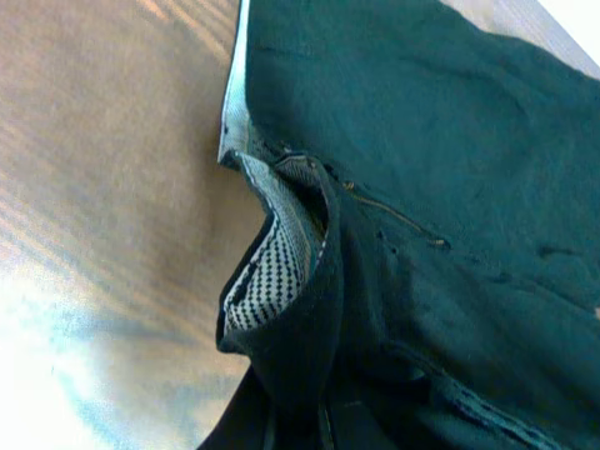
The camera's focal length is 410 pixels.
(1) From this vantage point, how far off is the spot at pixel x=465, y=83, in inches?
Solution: Around 15.9 in.
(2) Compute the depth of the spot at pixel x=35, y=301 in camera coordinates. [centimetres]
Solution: Around 22.8 cm.
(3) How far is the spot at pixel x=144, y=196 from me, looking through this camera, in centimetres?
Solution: Around 26.4 cm.
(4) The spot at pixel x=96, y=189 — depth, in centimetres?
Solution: Around 25.2 cm.
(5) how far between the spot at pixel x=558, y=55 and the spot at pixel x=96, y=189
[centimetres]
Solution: Around 55.0 cm.
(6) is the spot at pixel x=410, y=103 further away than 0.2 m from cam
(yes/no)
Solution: Yes.
